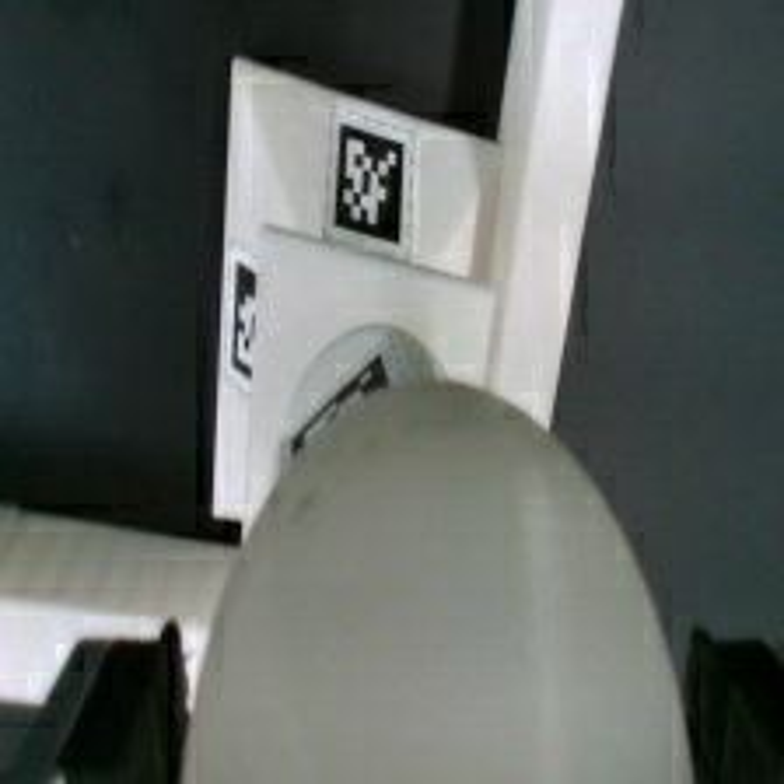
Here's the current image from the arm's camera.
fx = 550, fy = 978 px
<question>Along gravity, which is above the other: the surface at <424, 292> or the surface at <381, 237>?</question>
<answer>the surface at <424, 292></answer>
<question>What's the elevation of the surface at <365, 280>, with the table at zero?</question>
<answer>6.3 cm</answer>
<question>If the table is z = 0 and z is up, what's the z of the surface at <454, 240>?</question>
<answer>2.0 cm</answer>
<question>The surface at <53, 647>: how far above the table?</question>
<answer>3.0 cm</answer>
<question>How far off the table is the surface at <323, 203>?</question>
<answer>2.2 cm</answer>
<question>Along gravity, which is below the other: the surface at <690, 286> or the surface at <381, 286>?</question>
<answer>the surface at <690, 286></answer>
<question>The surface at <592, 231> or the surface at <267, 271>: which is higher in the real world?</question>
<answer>the surface at <267, 271></answer>
